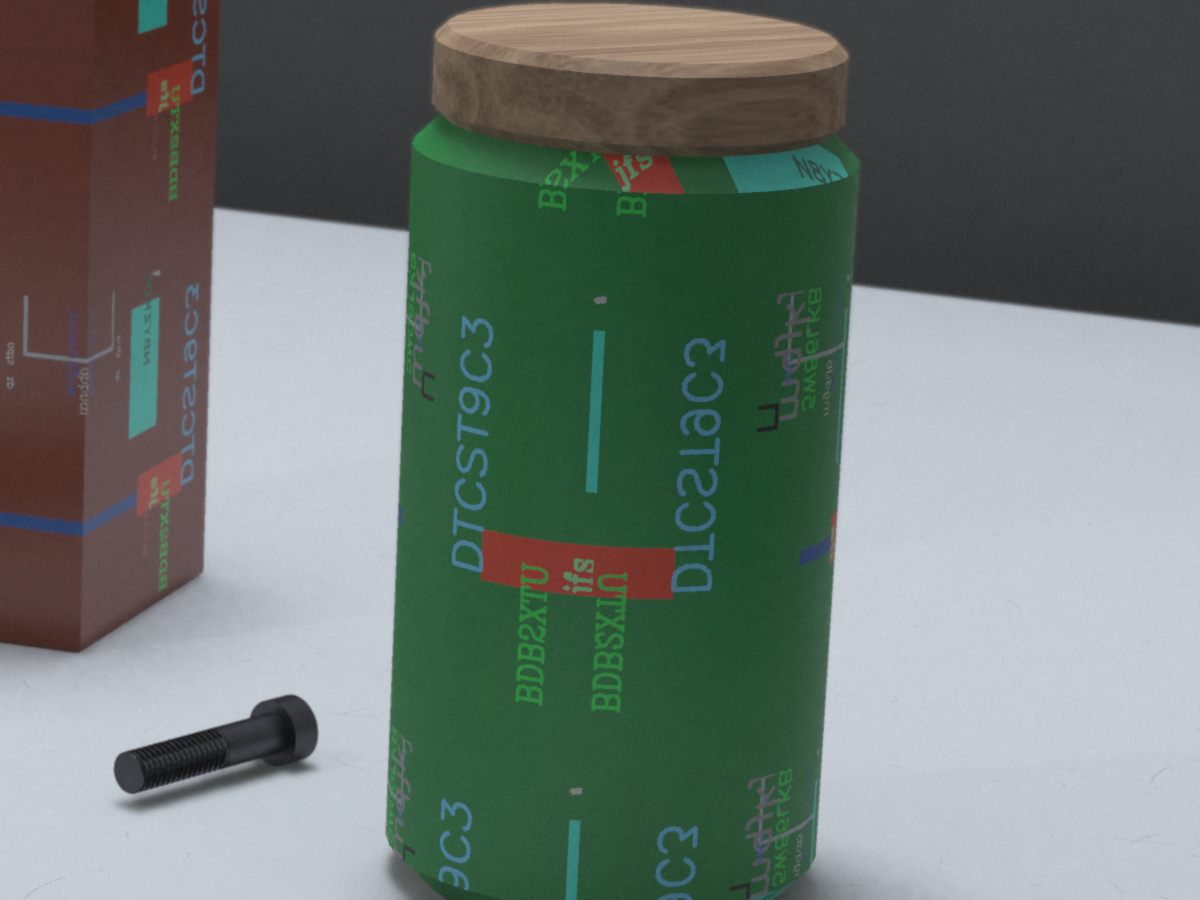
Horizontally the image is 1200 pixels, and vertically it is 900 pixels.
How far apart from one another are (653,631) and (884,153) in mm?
614

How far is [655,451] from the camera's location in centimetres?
70.7

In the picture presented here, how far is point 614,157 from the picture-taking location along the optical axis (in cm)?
70.0

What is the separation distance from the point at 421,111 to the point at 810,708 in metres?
0.65

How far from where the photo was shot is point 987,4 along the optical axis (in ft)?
4.24

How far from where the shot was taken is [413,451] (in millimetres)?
730

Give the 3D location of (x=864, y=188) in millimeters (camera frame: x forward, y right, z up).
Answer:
(1316, 79, 78)

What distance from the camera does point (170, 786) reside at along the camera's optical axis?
2.611 ft

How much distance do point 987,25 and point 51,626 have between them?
1.644 feet

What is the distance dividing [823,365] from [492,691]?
76mm

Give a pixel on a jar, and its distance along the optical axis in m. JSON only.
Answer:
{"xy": [620, 454], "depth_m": 0.706}

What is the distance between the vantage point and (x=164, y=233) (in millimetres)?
890

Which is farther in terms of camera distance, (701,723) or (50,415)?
(50,415)

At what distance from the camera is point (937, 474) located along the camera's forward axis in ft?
3.45

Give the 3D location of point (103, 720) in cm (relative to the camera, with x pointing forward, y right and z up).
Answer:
(83.2, -9.4, -5.1)

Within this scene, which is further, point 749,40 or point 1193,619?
point 1193,619

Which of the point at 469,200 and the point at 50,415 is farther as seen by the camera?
the point at 50,415

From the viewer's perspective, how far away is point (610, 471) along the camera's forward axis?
2.320ft
